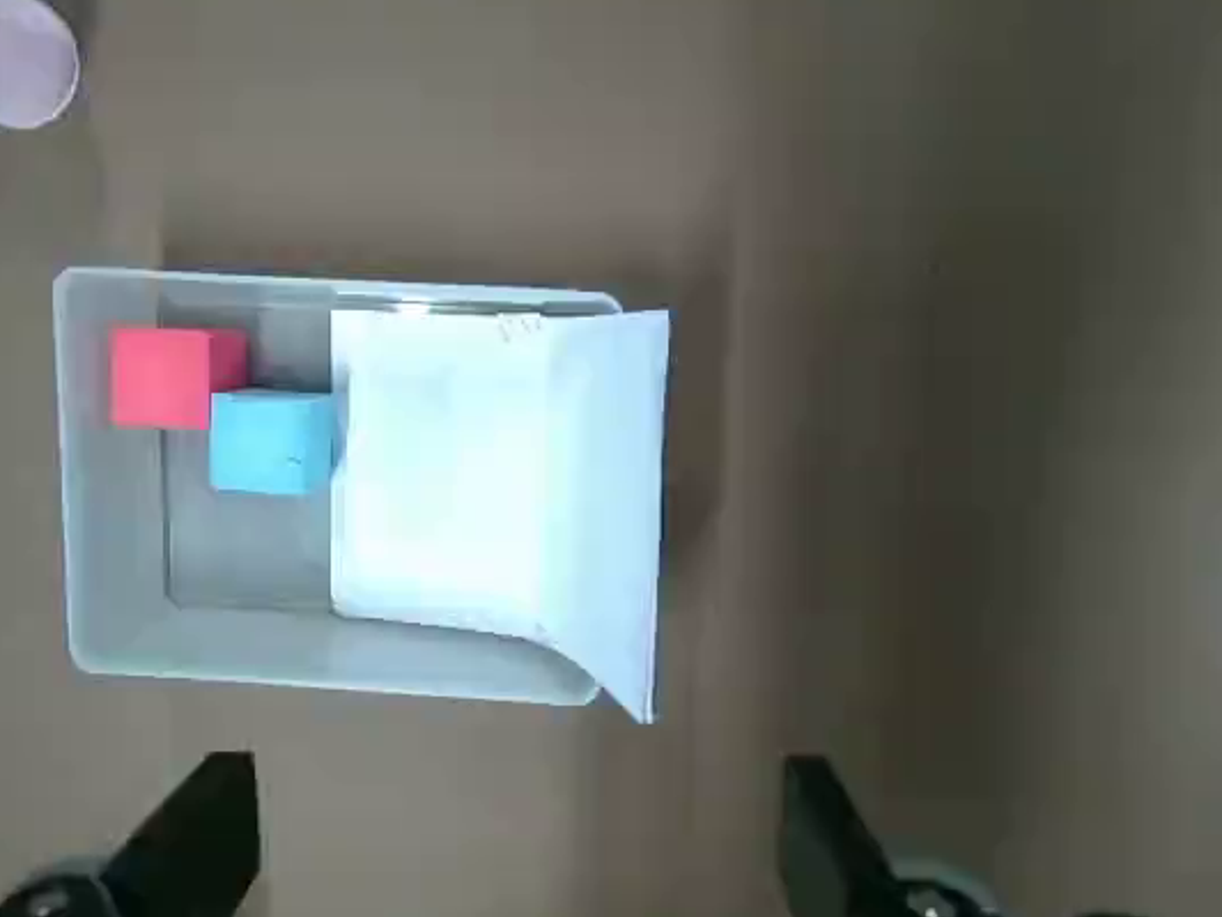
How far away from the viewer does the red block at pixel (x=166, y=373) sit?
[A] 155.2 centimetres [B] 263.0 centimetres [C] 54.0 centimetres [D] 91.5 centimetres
[C]
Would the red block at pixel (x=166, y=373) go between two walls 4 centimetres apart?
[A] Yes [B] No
[B]
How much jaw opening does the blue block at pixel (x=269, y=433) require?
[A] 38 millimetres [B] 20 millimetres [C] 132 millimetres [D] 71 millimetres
[D]
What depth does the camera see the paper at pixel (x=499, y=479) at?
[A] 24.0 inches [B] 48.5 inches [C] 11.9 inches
[A]
